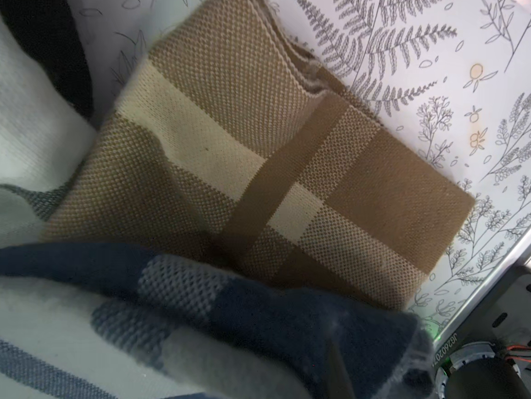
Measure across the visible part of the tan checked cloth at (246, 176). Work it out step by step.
True size ≈ 21.0 cm
Endpoints: (122, 93), (415, 289)
Size in the image = sqrt((415 - 122)^2 + (289 - 93)^2) = 353 px
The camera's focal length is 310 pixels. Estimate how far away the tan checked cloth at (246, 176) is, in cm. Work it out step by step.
Depth = focal length * true size / size in the image = 310 * 21.0 / 353 = 18.4 cm
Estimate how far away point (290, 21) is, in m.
0.189
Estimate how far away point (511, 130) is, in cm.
21.4
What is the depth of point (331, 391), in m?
0.072
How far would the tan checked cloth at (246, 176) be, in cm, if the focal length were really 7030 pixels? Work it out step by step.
Depth = focal length * true size / size in the image = 7030 * 21.0 / 353 = 418.2 cm
